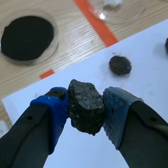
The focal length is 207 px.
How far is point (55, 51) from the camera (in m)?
0.29
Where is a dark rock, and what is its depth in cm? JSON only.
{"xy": [85, 105], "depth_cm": 13.6}
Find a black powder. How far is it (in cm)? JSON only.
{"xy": [27, 38], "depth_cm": 29.7}
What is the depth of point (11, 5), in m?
0.33
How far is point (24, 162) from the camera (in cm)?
8.6
